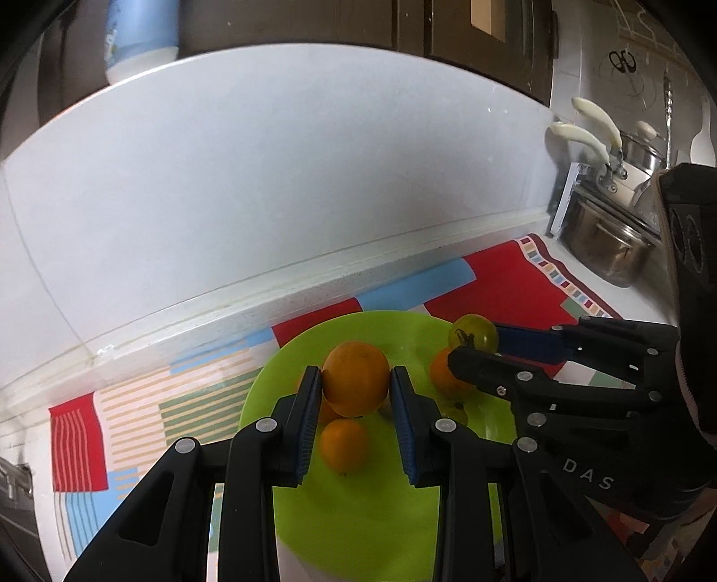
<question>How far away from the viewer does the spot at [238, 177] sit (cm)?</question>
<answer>16.8cm</answer>
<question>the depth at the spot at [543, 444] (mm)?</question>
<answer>63mm</answer>
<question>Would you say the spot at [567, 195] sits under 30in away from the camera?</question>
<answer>yes</answer>
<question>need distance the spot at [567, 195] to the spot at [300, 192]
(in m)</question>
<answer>0.471m</answer>
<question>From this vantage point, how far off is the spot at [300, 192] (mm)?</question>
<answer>200mm</answer>
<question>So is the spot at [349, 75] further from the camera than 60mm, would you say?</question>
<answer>yes</answer>
